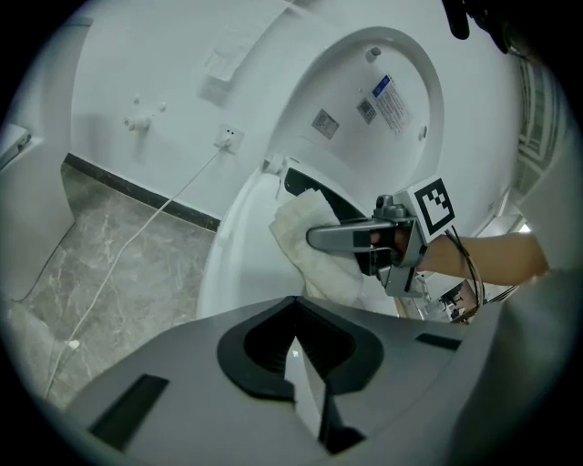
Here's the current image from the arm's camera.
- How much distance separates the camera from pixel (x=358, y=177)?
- 305 mm
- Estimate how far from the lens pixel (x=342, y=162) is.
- 273 mm
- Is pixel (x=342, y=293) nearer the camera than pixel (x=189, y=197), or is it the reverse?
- Pixel (x=342, y=293)
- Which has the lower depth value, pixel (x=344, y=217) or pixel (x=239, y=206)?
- Pixel (x=239, y=206)
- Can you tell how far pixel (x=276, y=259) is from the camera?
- 159 mm
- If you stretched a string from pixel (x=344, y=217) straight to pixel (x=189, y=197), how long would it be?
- 612 mm
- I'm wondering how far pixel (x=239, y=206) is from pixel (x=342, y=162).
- 235 mm
